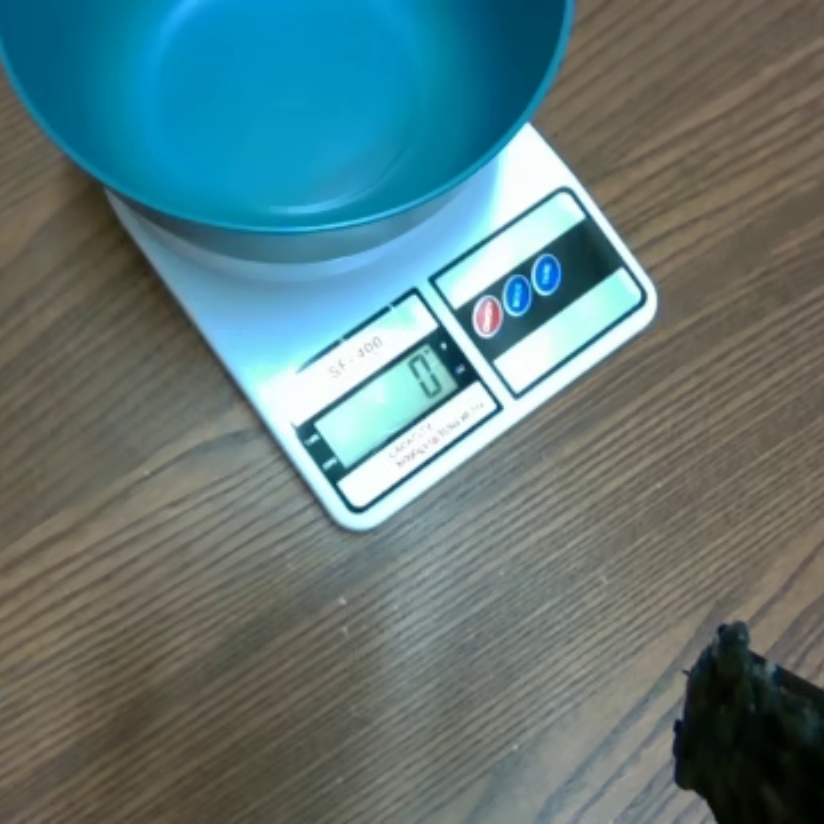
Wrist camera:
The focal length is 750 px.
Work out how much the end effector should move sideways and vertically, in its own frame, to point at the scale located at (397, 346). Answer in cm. Move 1.9cm right and 2.6cm down.
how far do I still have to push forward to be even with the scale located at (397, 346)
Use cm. Roughly 18.5cm.
